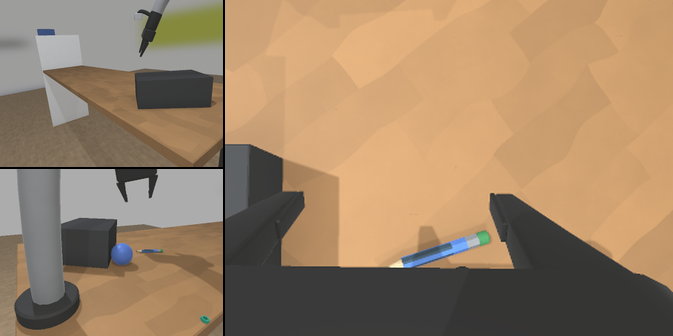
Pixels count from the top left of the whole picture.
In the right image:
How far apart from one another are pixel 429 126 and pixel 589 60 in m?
0.166

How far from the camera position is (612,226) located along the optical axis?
1.129 feet

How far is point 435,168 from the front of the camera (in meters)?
0.306

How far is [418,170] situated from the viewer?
0.991ft

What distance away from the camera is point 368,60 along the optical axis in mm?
296

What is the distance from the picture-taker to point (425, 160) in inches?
11.97

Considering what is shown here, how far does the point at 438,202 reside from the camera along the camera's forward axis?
0.305 m

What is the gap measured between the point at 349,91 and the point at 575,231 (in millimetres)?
228

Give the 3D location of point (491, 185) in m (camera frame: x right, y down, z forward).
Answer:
(0.035, 0.014, 0.317)

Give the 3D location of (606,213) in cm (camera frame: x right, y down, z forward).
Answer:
(14.0, 4.0, 34.3)

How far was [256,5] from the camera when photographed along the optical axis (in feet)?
0.905

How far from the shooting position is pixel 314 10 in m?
0.287
